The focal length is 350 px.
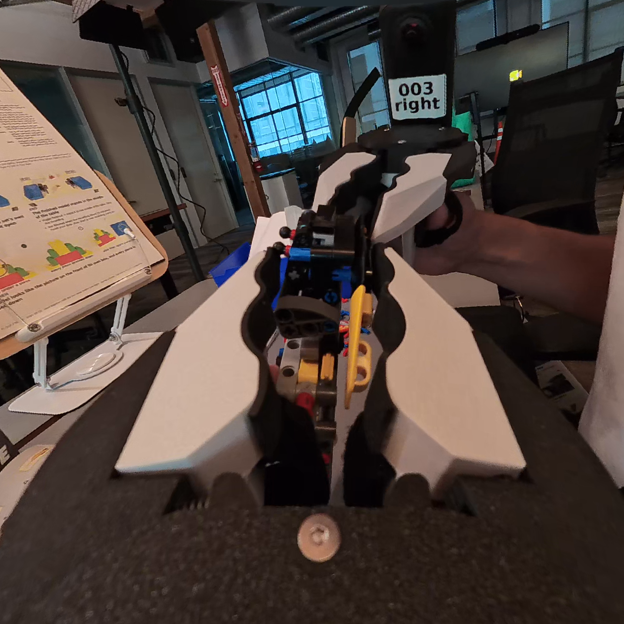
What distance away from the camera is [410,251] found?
0.199m

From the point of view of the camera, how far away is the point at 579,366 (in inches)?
27.97

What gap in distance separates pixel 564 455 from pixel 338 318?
0.253ft

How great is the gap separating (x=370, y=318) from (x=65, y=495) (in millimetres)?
95

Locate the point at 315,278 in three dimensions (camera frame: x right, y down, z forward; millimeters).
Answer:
(2, -13, 131)

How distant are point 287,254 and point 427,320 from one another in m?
0.061

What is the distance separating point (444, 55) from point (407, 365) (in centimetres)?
22.4

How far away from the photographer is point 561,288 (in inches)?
11.64

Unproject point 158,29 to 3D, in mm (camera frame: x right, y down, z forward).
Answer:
(-2181, -4055, 4839)

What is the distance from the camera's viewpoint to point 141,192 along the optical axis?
474.8 cm

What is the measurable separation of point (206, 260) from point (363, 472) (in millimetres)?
4553

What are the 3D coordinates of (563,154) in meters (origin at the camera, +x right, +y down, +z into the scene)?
(0.790, -0.501, 1.037)

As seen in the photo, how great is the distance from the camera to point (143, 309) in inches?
126.77

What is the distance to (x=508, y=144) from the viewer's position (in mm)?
1268

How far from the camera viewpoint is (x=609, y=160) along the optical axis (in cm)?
374.6

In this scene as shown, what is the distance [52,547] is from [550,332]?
19.38 inches

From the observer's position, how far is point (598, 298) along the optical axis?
29.6 cm

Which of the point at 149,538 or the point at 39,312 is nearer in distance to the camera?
the point at 149,538

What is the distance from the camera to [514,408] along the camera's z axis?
0.073 m

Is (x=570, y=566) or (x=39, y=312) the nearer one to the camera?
(x=570, y=566)
